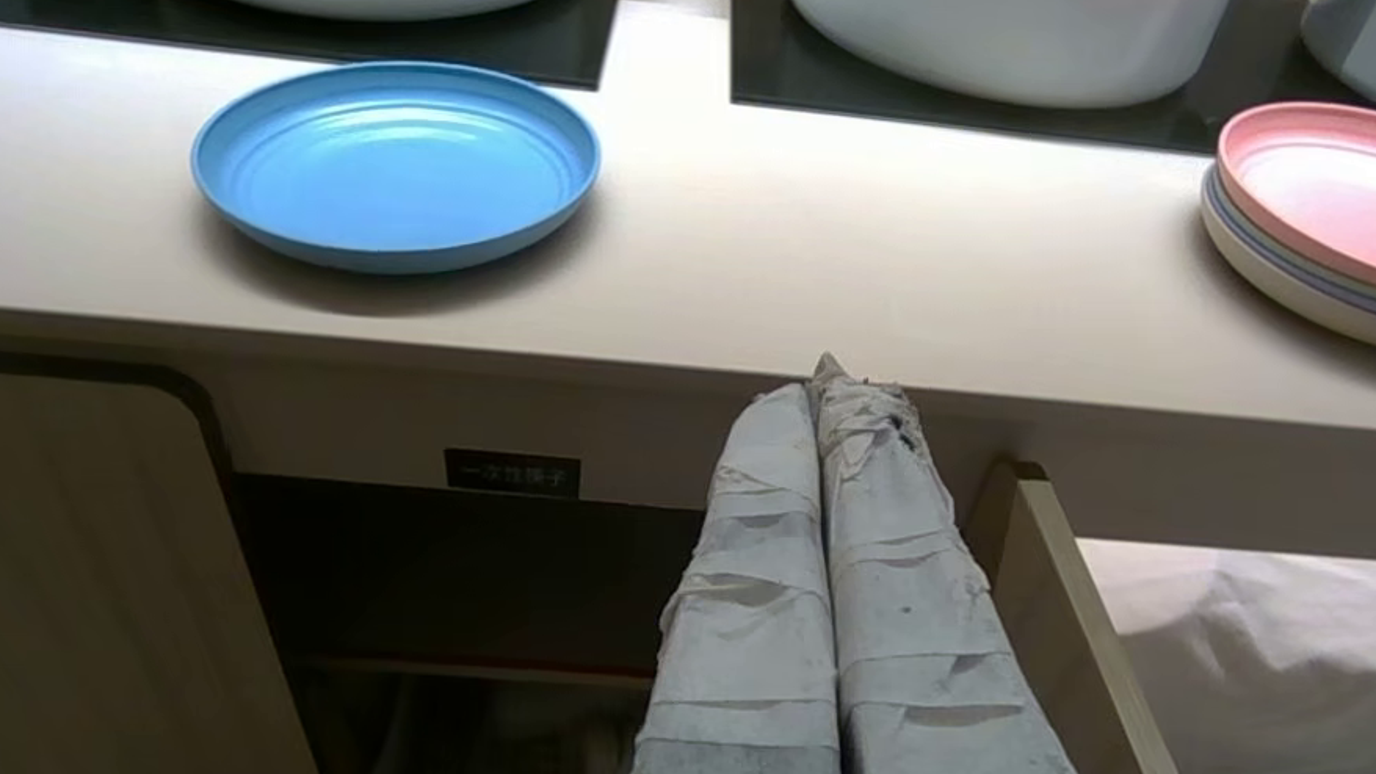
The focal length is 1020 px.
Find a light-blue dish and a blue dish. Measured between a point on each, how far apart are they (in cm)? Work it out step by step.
Light-blue dish: at (384, 166), depth: about 54.2 cm
Blue dish: at (1248, 232), depth: about 54.3 cm
Gap in the image plane: about 46.5 cm
Depth gap = 54.3 - 54.2 = 0.1 cm
Total distance = sqrt(gap in the image plane^2 + depth gap^2) = sqrt(46.5^2 + 0.1^2) = 46.5 cm
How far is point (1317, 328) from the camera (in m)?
0.542
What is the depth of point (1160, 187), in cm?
63.5
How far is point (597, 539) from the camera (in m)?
0.922
